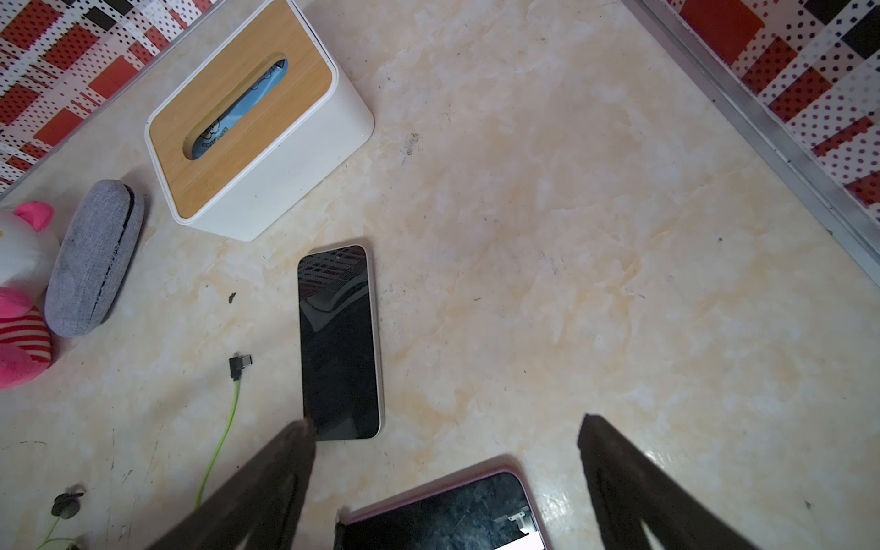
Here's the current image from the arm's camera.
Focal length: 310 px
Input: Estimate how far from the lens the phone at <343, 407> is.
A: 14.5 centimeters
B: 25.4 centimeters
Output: B
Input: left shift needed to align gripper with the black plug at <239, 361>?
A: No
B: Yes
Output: B
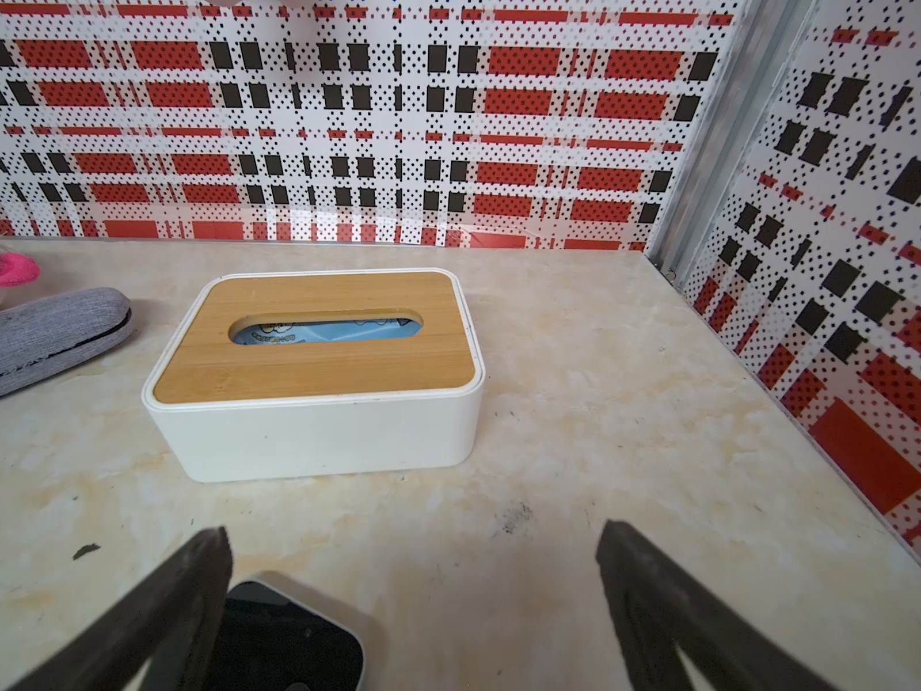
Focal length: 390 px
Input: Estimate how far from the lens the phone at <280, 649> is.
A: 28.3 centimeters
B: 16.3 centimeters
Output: B
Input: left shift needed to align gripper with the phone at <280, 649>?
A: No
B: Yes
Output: B
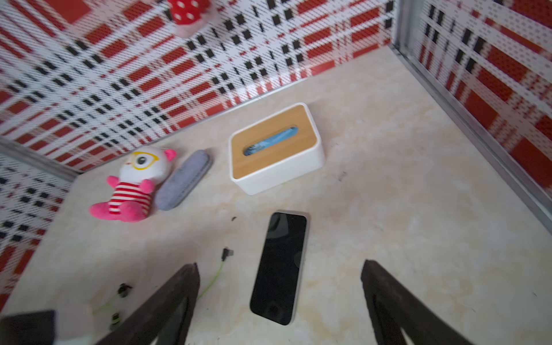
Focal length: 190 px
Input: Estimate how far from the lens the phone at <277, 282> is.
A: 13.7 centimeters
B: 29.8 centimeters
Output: B
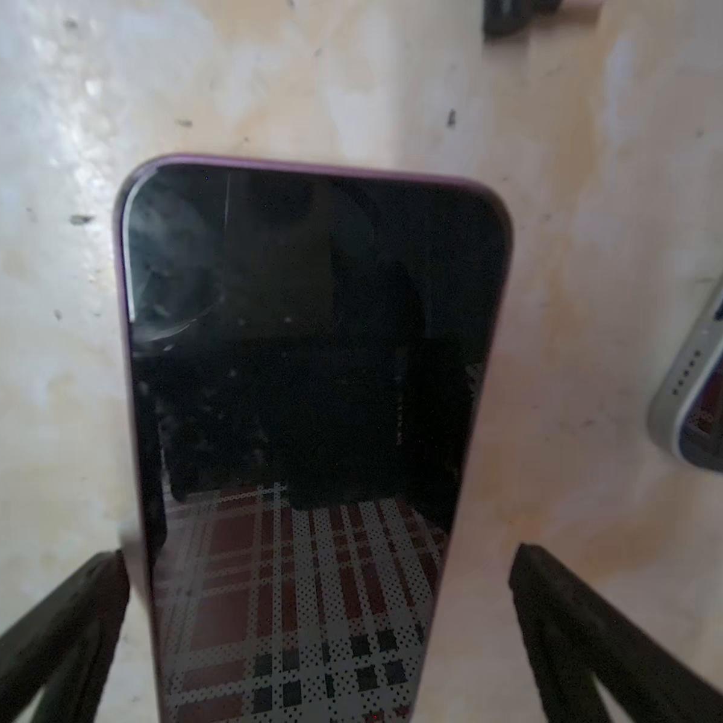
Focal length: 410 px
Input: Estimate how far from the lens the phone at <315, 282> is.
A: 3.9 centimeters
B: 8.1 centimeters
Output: B
